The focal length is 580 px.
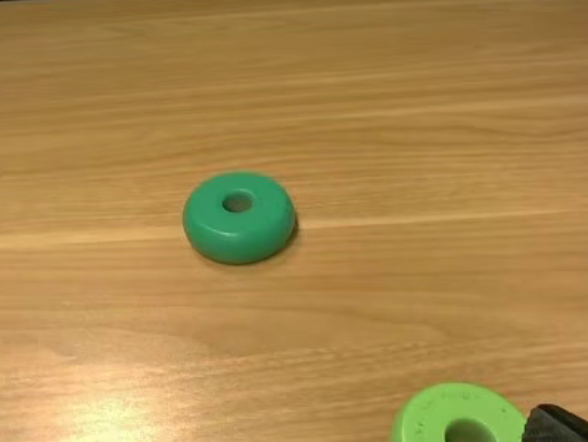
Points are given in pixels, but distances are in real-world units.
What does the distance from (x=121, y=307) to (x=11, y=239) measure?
0.085 meters

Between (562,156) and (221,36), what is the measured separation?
28.1cm

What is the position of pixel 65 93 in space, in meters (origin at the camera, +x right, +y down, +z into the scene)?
(-0.169, -0.095, 0.418)

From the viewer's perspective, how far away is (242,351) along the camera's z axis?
0.250m

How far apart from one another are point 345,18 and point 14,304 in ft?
1.237

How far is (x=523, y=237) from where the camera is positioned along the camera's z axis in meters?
0.308

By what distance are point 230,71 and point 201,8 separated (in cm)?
13.0

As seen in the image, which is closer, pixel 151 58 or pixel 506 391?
pixel 506 391

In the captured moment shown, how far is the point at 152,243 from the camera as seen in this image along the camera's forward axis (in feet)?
0.983

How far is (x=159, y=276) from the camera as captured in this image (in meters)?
0.282

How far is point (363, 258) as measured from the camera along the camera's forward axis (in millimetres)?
295

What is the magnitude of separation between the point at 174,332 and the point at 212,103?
20.0 cm

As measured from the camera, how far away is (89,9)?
53.4cm

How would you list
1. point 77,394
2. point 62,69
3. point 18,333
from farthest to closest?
point 62,69 → point 18,333 → point 77,394

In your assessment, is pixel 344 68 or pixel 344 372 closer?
pixel 344 372

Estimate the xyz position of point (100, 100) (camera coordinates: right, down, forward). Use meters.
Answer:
(-0.139, -0.087, 0.409)

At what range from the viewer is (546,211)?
32.5 centimetres

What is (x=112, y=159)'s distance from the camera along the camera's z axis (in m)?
0.356

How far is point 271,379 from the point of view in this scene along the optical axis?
240mm

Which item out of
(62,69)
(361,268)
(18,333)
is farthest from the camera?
(62,69)

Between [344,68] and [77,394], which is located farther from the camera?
[344,68]

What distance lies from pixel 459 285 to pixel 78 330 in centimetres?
18.0

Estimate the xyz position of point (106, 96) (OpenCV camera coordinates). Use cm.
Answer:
(-13.7, -9.1, 41.4)
